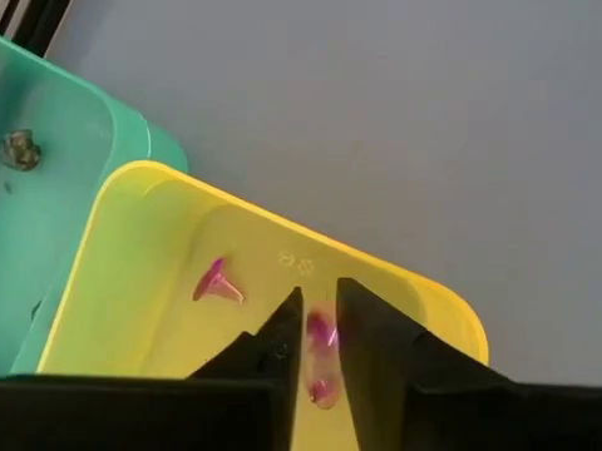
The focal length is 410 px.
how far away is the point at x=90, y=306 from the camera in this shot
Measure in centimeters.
14.4 cm
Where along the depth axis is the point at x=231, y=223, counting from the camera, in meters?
0.187 m
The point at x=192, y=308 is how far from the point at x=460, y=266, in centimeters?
12.1 cm
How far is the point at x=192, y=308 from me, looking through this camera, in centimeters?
19.2 cm
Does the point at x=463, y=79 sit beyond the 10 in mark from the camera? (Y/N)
N
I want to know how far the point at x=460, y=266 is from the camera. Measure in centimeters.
16.8 cm
